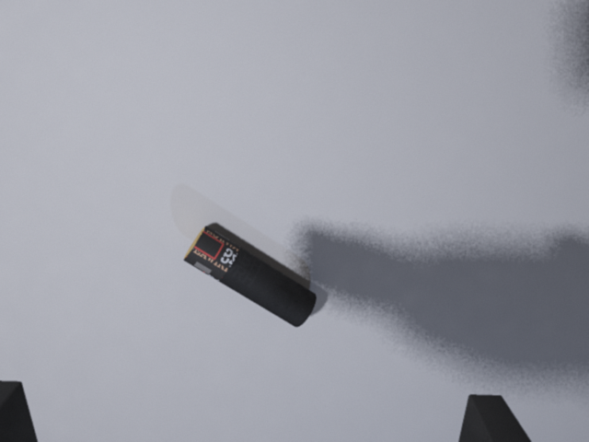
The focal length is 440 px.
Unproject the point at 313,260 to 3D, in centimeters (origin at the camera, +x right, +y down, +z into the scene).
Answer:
(1.0, 2.1, 24.0)

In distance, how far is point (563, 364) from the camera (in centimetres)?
26.7

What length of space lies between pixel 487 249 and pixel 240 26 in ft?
0.547

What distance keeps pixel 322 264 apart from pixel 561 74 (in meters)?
0.145

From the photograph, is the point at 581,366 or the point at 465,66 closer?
the point at 465,66

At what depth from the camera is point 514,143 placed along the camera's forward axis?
0.699 ft

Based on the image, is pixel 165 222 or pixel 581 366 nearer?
pixel 165 222

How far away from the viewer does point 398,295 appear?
248mm

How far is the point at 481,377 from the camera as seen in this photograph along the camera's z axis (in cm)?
27.1

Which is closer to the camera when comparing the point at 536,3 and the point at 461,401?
the point at 536,3

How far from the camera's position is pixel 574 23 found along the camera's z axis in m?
0.192

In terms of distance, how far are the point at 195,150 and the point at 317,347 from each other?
13.5 centimetres

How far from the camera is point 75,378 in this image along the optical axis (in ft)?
0.903

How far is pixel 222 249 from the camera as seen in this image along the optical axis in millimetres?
219

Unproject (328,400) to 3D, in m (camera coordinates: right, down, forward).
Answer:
(0.021, 0.113, 0.280)

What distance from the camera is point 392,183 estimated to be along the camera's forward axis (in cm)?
22.2

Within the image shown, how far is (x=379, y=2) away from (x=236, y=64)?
68mm
